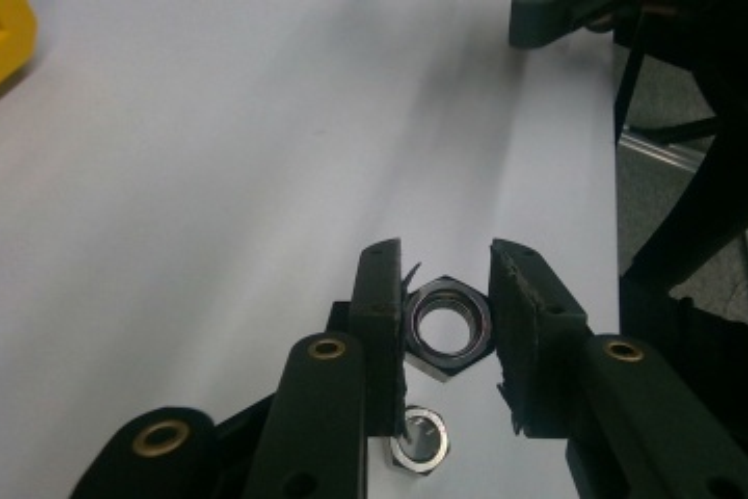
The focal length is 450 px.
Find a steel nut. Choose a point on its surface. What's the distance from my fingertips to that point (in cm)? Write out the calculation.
Where the fingertips would meet: at (445, 279), depth ~ 11.4 cm
Steel nut: at (445, 294), depth ~ 9.2 cm
Ahead = object depth - fingertip depth = 9.2 - 11.4 = -2.2 cm
Right of the fingertips ~ -0.2 cm
Down from the fingertips ~ 0.2 cm
Straight-line distance = sqrt(ahead**2 + right**2 + down**2) = sqrt((-2.2)**2 + (-0.2)**2 + 0.2**2) = 2.2 cm
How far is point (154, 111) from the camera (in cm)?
20.9
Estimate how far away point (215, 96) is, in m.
0.221
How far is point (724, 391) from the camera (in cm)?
31.2
